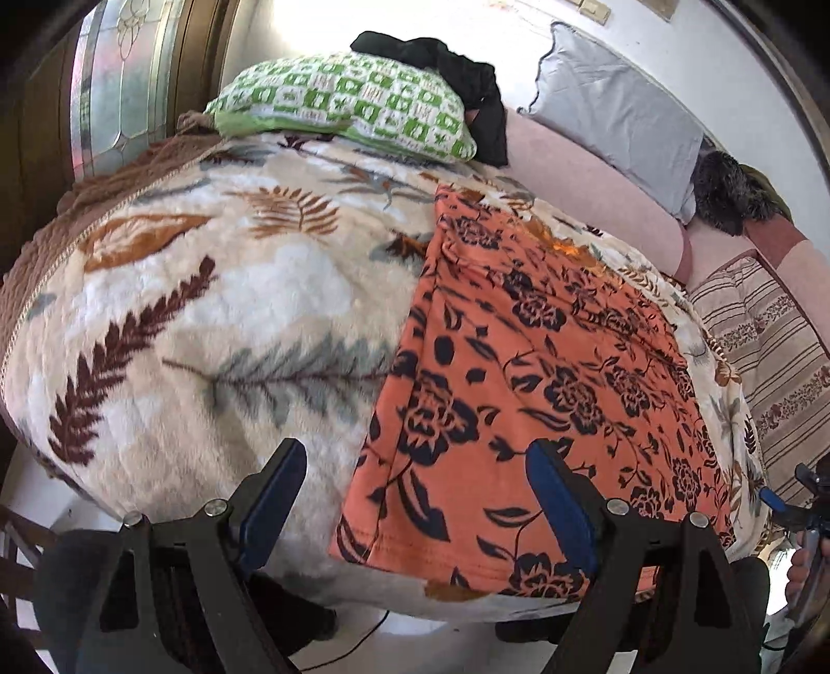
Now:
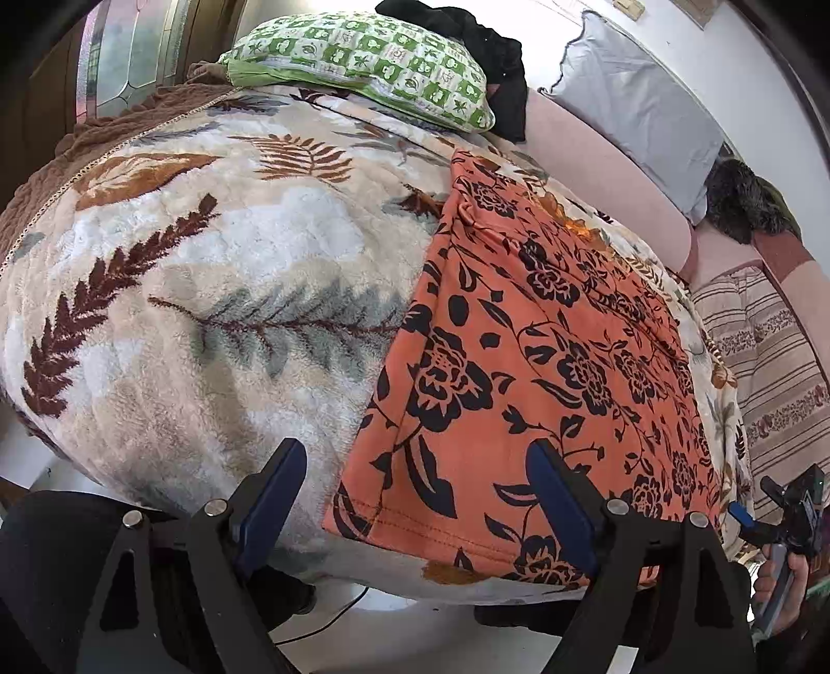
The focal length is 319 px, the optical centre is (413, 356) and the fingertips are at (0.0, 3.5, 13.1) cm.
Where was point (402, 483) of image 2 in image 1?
[397, 513]
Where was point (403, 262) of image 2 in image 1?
[390, 310]
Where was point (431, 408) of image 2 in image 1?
[420, 445]
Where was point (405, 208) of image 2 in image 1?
[392, 252]
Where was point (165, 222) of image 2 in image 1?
[169, 286]
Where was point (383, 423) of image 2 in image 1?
[376, 461]
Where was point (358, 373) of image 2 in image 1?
[353, 417]
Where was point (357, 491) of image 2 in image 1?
[356, 521]
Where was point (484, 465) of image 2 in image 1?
[473, 492]
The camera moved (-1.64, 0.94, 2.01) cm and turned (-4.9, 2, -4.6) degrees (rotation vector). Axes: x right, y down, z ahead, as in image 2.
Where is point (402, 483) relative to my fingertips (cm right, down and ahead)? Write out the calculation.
In image 1: (397, 513)
Lens distortion: too large to triangulate
Depth by eye ≈ 15.5 cm
Right of the camera ≈ -0.6 cm
Down from the camera ≈ 6.5 cm
Offset = (right, down, depth) - fingertips = (-0.6, 6.5, 15.5) - (0.0, 3.5, 13.1) = (-0.6, 3.0, 2.4) cm
Between the fingers? no
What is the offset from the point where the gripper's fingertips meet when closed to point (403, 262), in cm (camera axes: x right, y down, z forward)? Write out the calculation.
In image 1: (390, 310)
Lens distortion: small
Corrected for the turn = (390, 310) rotated by (4.9, -2, 4.6) degrees = (383, 279)
Parallax in x = 383 - 403 = -20 px
Pixels from centre = 383 - 413 = -30 px
Depth = (focal length * move right - pixels from centre * move ahead) / parallax = (319 * (-1.64) - (-30) * 2.01) / (-20) = (-523.16 - (-60.3)) / (-20) = -462.86 / (-20) = 23.1 cm
Right of the camera ≈ -0.8 cm
Down from the camera ≈ -7.1 cm
Offset = (right, down, depth) - fingertips = (-0.8, -7.1, 23.1) - (0.0, 3.5, 13.1) = (-0.8, -10.6, 10.0) cm
Between the fingers? no
